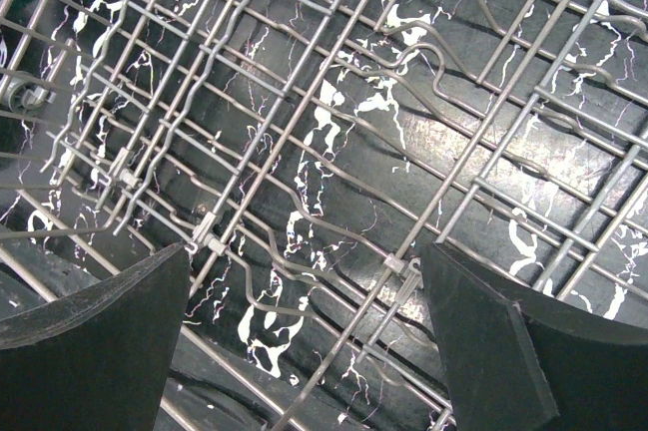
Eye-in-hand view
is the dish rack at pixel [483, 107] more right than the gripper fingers Yes
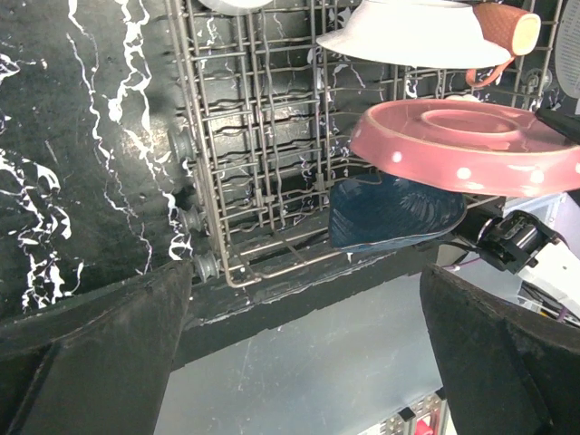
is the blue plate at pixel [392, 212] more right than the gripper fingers Yes
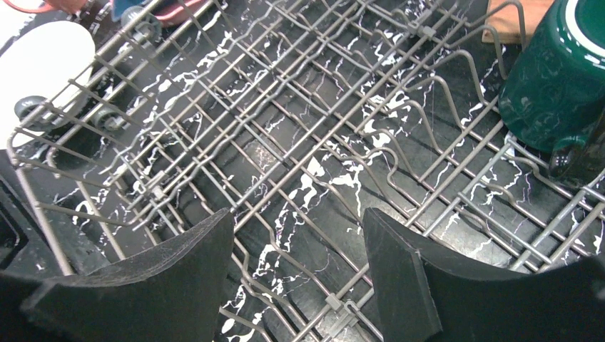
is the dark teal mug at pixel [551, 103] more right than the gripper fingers Yes
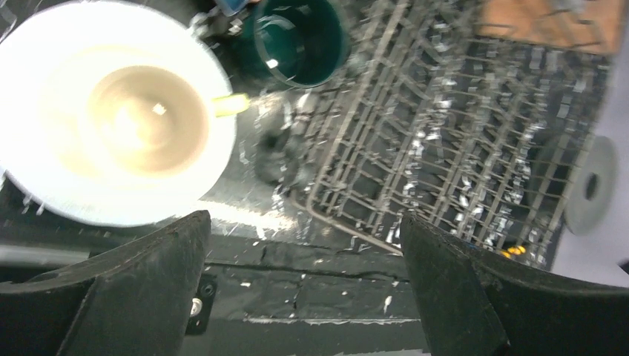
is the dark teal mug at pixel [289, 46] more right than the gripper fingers No
